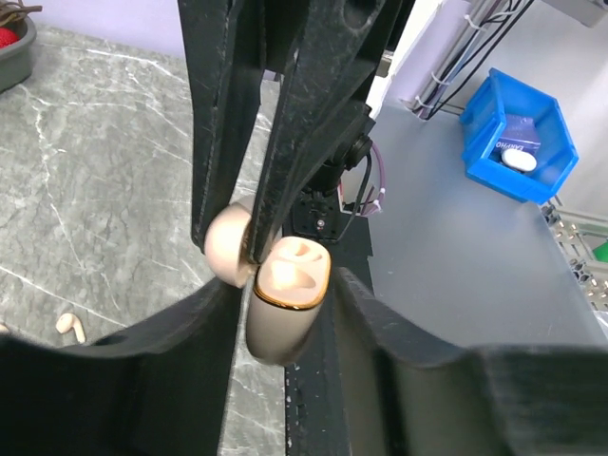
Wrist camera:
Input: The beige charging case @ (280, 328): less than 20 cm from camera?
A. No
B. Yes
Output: B. Yes
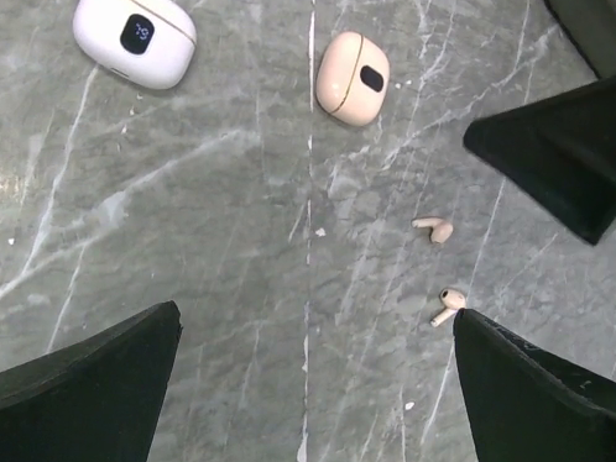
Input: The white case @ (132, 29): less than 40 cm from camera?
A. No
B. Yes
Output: B. Yes
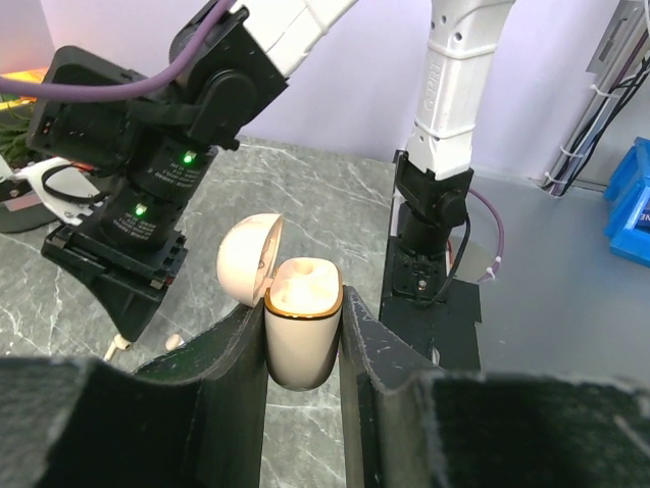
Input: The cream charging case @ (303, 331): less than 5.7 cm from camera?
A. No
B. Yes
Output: A. No
